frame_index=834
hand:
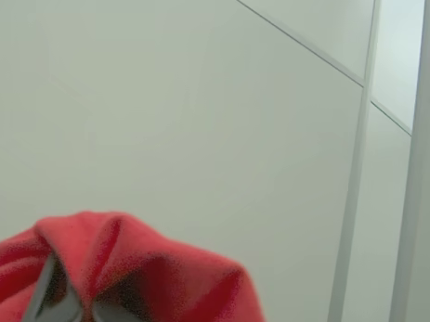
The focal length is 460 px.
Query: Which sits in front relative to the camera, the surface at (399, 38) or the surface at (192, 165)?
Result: surface at (192, 165)
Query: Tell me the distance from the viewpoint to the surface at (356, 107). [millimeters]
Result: 1167
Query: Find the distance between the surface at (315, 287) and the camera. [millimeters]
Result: 1045
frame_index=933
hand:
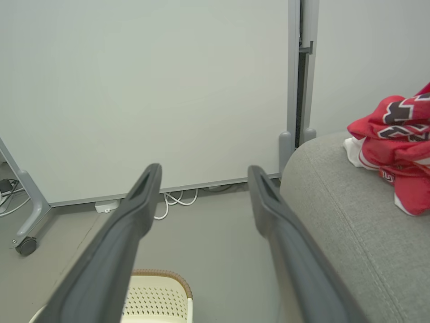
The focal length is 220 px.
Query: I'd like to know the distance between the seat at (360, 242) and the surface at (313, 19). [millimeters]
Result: 577
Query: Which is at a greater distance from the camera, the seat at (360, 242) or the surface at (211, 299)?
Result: surface at (211, 299)
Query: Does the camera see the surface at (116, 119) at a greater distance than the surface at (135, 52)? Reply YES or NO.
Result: YES.
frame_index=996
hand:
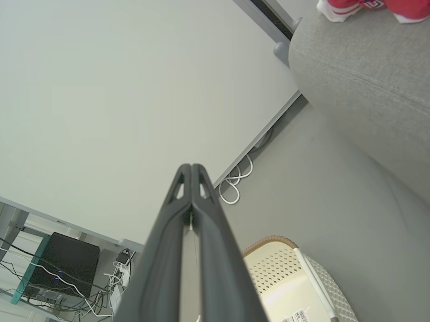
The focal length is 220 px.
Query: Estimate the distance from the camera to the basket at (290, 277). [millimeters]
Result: 541
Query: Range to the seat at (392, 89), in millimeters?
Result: 214
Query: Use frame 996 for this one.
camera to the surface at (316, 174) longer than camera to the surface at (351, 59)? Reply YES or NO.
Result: YES.
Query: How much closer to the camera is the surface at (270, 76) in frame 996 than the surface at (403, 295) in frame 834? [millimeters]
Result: 337
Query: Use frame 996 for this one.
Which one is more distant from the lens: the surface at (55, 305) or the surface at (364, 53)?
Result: surface at (55, 305)
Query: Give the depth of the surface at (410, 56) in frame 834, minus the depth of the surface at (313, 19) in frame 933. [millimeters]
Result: 691
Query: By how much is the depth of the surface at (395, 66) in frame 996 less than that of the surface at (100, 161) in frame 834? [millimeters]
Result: 439
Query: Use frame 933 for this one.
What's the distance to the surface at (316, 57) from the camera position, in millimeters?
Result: 623
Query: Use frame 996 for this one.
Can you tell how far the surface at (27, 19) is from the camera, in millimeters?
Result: 487
